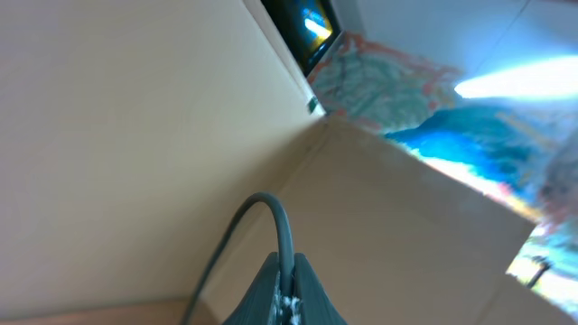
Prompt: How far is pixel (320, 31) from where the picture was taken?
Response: 329.2 cm

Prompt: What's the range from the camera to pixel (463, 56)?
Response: 248.8 cm

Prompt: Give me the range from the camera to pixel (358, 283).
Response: 83.8 cm

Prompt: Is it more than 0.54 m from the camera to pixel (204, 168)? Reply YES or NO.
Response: YES

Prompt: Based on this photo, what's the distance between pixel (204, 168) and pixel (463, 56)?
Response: 261.9 cm

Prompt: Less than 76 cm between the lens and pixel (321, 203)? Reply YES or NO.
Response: NO

